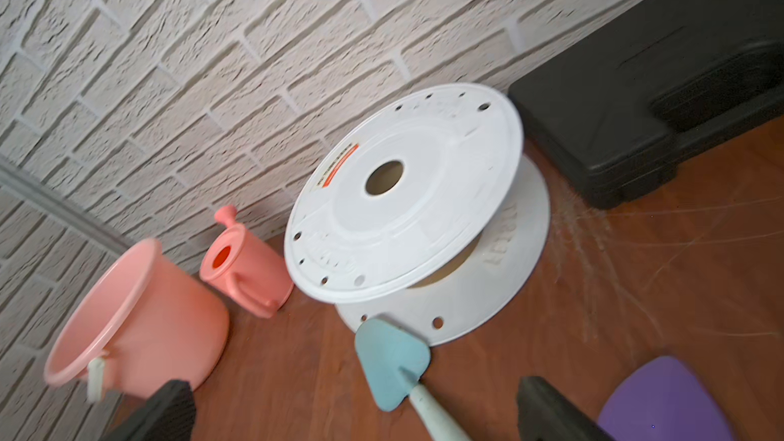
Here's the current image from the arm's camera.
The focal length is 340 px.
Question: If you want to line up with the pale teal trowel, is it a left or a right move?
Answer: right

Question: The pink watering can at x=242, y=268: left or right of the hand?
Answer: left

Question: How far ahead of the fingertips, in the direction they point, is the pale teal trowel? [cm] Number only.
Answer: 19.6

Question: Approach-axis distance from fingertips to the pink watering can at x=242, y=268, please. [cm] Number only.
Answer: 34.3

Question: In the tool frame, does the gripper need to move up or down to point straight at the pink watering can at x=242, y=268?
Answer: down

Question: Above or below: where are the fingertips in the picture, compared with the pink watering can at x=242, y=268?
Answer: below

